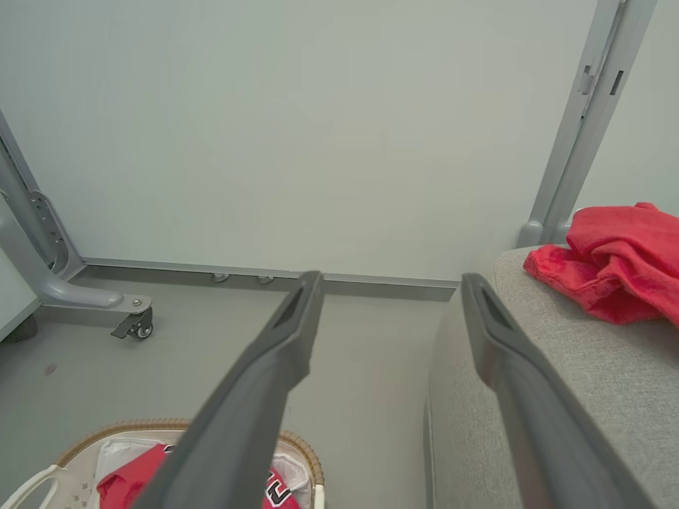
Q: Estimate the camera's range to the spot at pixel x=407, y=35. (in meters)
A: 0.482
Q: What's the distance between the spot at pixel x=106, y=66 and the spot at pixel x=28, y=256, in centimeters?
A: 35.9
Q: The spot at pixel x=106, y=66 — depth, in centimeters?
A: 56.7
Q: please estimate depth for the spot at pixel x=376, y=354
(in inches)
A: 26.0
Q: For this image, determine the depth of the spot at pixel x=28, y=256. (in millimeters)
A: 651
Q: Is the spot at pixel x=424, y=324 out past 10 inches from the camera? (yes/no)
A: yes
